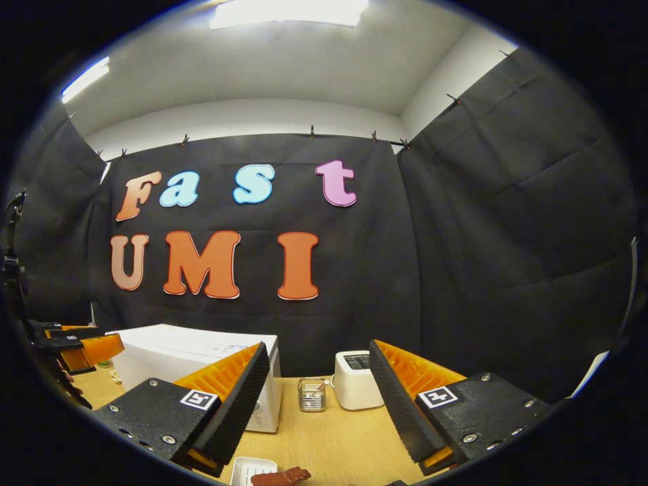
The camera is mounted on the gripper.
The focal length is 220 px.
Question: Can you estimate how far the point at (229, 293) is from the point at (419, 218)?
Options: 91.7 cm | 220.0 cm | 59.2 cm | 142.0 cm
Answer: 91.7 cm

Question: Can you estimate how far the point at (175, 229) is from the point at (460, 218)?
Options: 120.3 cm | 214.1 cm
Answer: 120.3 cm

Question: Can you estimate how far the point at (487, 293) is from the point at (272, 206)?
Options: 65.4 cm | 92.2 cm
Answer: 92.2 cm

Question: Which is the more distant of the point at (229, 293) and the point at (272, 206)?
Options: the point at (272, 206) | the point at (229, 293)
Answer: the point at (272, 206)

Question: How far is the point at (175, 229) from me, looking through this camera?
Options: 77.4 cm | 42.5 cm
Answer: 77.4 cm

